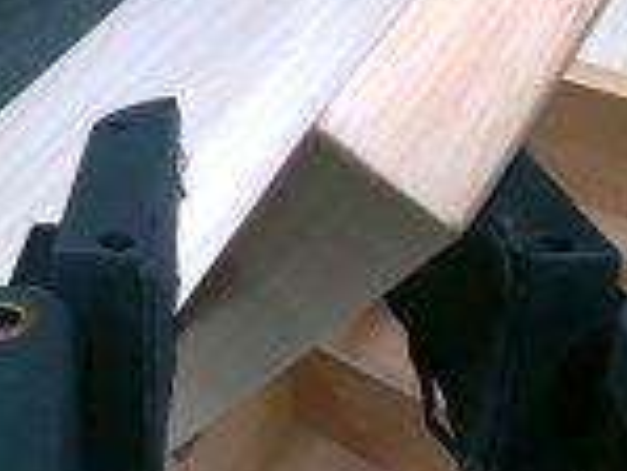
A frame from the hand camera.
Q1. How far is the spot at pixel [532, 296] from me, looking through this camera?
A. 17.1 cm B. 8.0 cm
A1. B

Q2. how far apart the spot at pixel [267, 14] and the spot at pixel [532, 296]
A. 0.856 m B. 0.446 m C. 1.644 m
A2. B

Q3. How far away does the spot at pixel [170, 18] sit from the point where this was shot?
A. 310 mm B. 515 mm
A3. B

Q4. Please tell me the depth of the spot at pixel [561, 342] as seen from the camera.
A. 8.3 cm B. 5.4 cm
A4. A

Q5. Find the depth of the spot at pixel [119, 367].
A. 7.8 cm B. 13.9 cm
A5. A

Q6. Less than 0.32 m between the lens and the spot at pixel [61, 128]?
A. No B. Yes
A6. A

